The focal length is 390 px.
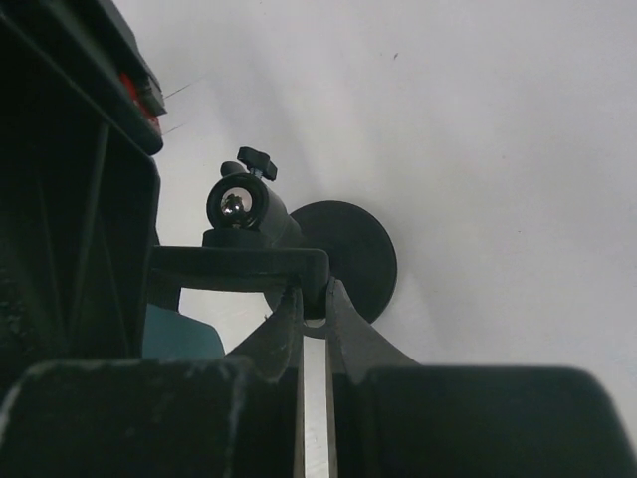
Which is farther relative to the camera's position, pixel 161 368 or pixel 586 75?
pixel 586 75

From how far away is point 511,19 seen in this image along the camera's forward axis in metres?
0.34

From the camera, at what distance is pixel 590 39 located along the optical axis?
316 millimetres

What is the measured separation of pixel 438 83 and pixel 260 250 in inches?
11.00

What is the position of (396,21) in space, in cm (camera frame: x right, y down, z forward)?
(7.2, -21.0, 36.3)

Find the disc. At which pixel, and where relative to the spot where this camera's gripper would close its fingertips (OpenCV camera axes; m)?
(353, 254), offset (0.029, -0.009, 0.162)

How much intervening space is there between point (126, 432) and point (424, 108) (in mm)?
350

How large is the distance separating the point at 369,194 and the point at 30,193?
0.909 feet

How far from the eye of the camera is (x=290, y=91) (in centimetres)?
37.1

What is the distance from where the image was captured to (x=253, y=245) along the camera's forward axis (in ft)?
0.45

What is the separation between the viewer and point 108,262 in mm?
94

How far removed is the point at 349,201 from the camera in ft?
1.09

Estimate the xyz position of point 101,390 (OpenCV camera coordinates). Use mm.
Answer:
(-19, 13, 33)

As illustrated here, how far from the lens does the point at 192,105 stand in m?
0.39

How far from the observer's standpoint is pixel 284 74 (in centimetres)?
37.7

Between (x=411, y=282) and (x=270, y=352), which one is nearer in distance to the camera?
(x=270, y=352)

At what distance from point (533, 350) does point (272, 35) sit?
370 mm

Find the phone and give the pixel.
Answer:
(179,334)
